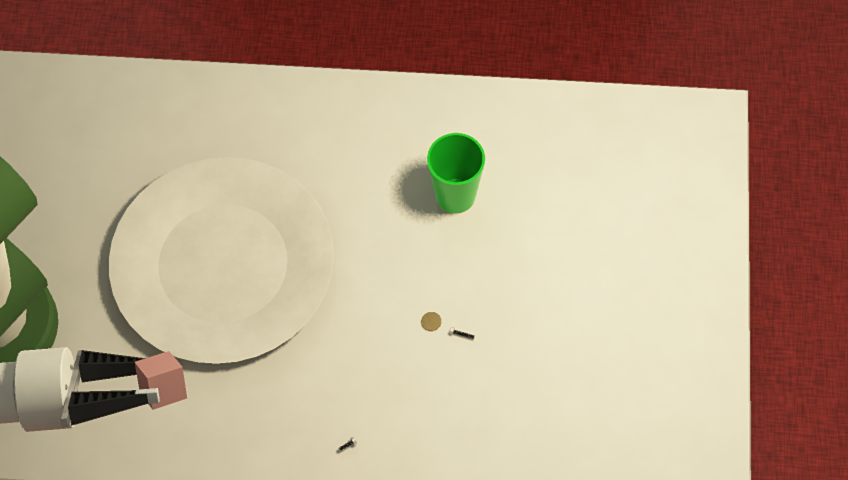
- From where the camera stands, is the point at (468, 414) or the cube at (162, 378) closer?
- the cube at (162, 378)
- distance camera the plate at (221, 260)
- approximately 2.03 m
- How far off is the cup at (456, 166) from whoever took this picture?
- approximately 2.05 m
- Find how much deeper the point at (763, 121) is than the point at (659, 418) in this image.
- approximately 1.03 m
- What distance is the coin at (431, 321) from the camera at?
- approximately 2.00 m
- What is the distance between the camera and the point at (62, 352)?
- approximately 1.58 m
